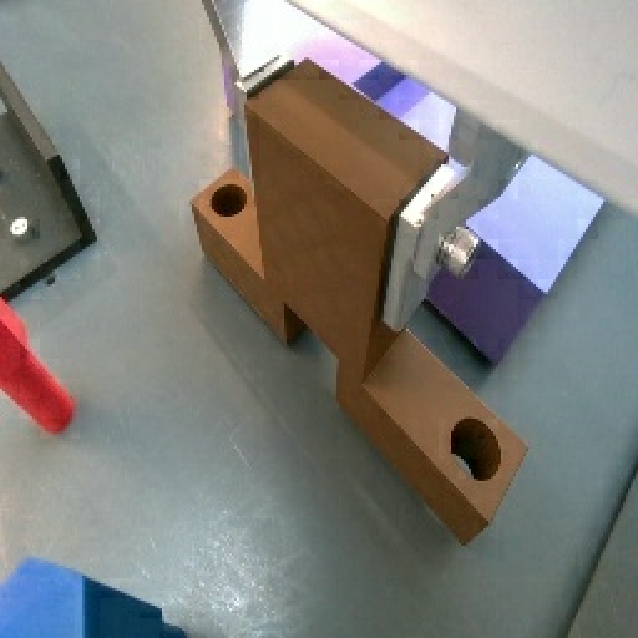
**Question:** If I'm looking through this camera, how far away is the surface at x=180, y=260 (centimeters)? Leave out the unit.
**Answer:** 23.1

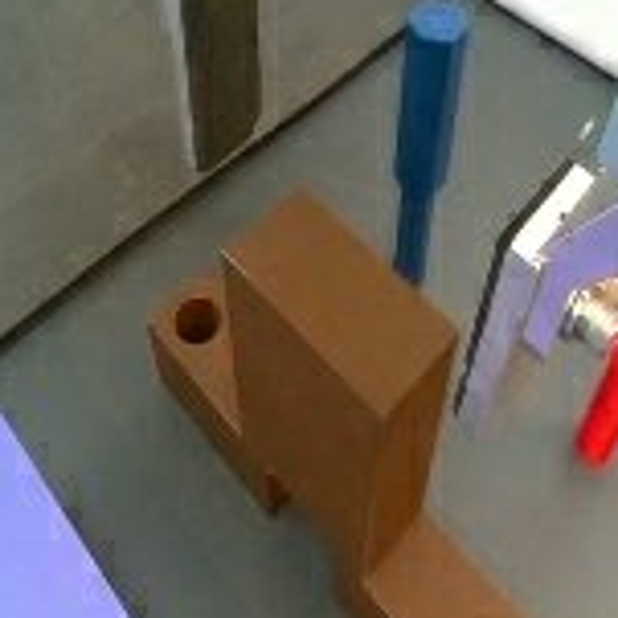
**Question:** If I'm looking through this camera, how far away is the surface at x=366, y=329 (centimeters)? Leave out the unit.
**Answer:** 16.4

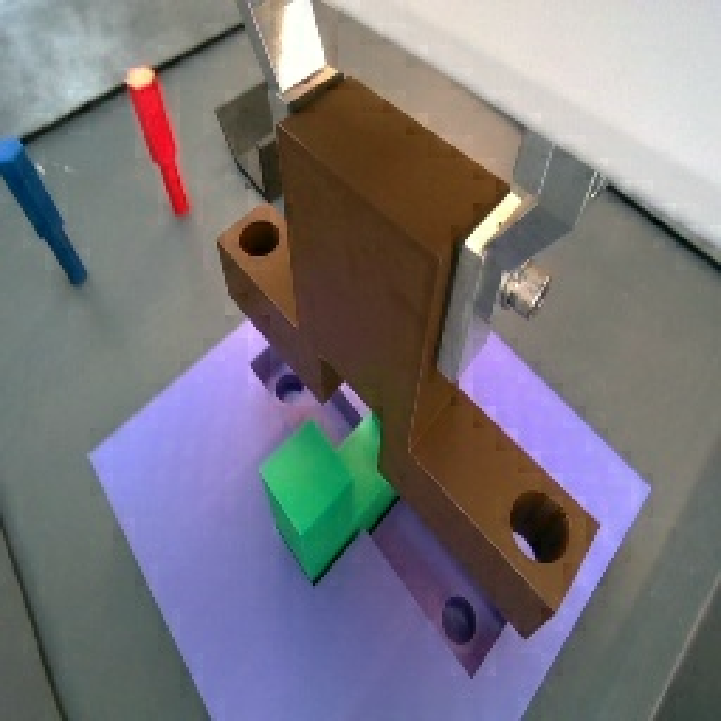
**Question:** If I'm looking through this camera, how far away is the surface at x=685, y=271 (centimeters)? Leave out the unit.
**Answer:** 38.6

